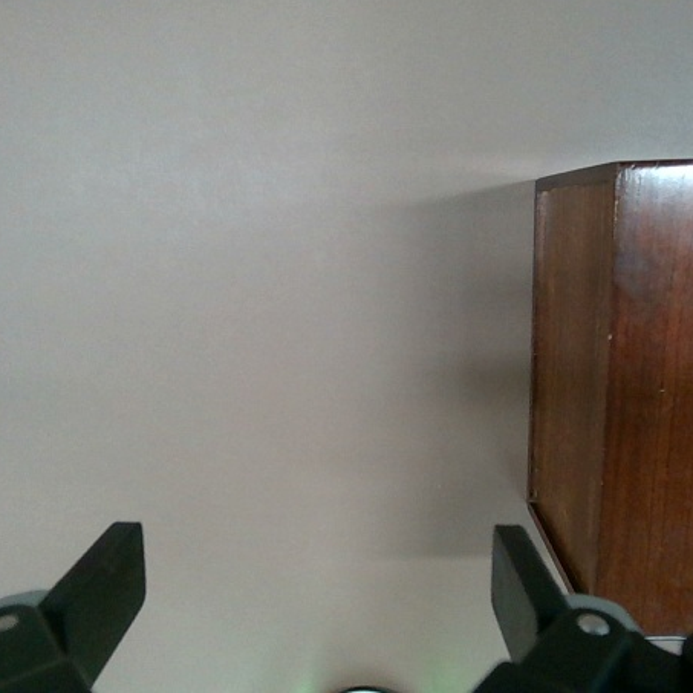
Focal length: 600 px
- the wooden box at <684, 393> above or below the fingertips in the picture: above
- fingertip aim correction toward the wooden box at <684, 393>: 9.2 inches right; 0.0 inches up
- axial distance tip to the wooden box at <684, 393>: 9.3 inches
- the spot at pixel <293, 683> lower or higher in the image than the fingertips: lower
